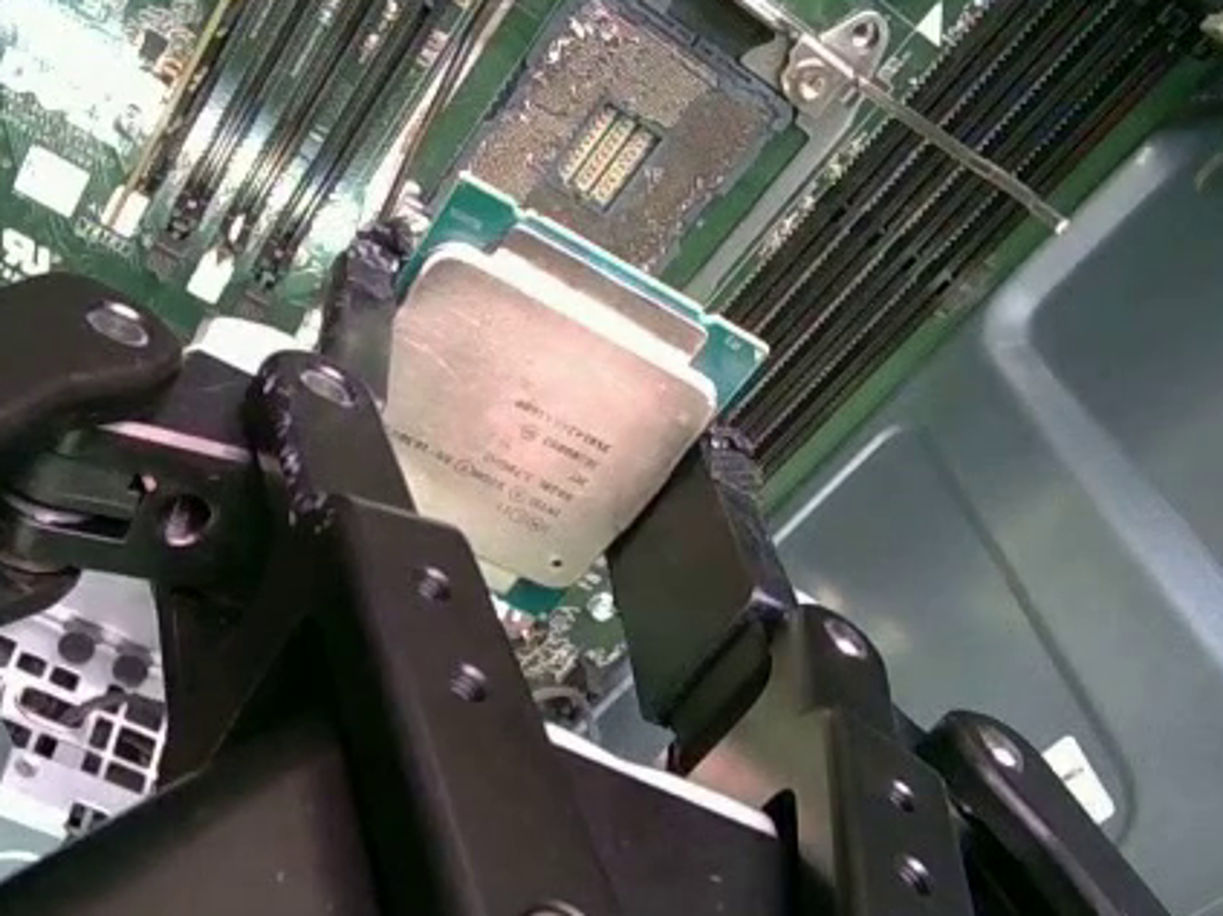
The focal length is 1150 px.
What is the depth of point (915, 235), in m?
0.241
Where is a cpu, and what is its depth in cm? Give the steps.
Location: (559, 394)
Opposite edges: (394, 316), (663, 480)
Apparent span = √((663 − 394)² + (480 − 316)²) = 315 px
Physical span ≈ 4.2 cm
Distance = focal length × physical span ÷ apparent span = 1150 × 4.2 ÷ 315 = 15.3 cm
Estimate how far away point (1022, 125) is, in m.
0.229
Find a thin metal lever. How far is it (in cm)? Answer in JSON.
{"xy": [964, 160], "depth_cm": 23.4}
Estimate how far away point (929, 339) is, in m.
0.259
